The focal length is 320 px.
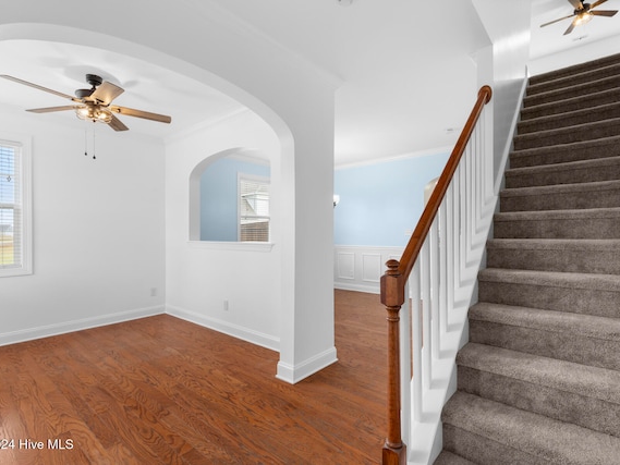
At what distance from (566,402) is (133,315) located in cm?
473

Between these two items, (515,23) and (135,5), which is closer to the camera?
(135,5)

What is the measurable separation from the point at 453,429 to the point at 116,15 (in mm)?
2592

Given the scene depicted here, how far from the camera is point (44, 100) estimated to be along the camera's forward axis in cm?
349

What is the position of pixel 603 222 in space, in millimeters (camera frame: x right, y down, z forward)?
(1704, -57, 1802)

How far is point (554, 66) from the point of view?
440 centimetres

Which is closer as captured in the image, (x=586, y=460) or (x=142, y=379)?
(x=586, y=460)

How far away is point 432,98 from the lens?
353 cm

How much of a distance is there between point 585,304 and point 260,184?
17.8 feet

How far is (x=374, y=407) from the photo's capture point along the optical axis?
217 centimetres

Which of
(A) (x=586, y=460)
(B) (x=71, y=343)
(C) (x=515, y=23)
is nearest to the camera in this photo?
(A) (x=586, y=460)

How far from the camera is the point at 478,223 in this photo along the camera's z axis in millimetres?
2153

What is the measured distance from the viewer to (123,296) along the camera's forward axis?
4449 mm

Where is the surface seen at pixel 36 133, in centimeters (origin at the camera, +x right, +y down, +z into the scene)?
(-312, -113, 384)

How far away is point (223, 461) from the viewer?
5.72 feet

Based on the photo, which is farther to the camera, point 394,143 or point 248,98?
point 394,143

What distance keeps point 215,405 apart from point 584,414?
2.08 m

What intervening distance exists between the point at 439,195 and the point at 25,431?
2.78 m

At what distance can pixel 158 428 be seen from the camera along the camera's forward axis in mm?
2037

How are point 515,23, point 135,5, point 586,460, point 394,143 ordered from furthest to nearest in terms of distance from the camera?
1. point 394,143
2. point 515,23
3. point 135,5
4. point 586,460

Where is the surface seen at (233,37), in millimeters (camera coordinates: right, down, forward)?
(-519, -1338, 2240)

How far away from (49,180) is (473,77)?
478 cm

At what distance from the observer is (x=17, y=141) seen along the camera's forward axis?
371 centimetres
